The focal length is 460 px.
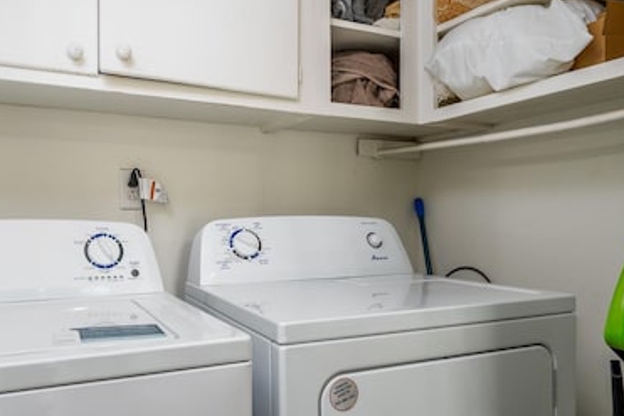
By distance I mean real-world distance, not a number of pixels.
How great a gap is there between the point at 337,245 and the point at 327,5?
2.41 ft

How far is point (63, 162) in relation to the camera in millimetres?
1302

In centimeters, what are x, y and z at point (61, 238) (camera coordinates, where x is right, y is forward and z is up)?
(-64, 109, -8)

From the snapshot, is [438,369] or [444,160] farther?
[444,160]

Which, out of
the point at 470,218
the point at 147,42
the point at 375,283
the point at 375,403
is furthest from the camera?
the point at 470,218

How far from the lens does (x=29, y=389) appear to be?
0.57 metres

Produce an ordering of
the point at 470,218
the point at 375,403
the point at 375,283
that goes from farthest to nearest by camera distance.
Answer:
the point at 470,218 > the point at 375,283 > the point at 375,403

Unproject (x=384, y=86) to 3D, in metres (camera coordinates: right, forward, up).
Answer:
(0.23, 1.60, 0.40)

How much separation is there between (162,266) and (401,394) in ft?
2.83

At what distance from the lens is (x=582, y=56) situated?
1.28 meters

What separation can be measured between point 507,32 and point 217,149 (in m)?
0.91

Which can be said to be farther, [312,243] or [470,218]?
[470,218]

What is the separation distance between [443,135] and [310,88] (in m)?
0.76

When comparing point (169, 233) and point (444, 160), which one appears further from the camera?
point (444, 160)

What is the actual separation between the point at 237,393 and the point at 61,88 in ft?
2.71

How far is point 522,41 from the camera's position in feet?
4.36

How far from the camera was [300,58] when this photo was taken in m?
1.37

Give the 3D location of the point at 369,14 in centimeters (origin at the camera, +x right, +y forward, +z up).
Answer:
(18, 167, 67)

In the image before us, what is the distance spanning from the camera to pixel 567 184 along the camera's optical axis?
1590mm

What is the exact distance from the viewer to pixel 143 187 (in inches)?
54.6

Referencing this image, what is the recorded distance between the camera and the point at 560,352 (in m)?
1.18

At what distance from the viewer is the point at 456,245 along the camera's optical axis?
6.29 ft

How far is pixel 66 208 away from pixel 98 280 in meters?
0.35
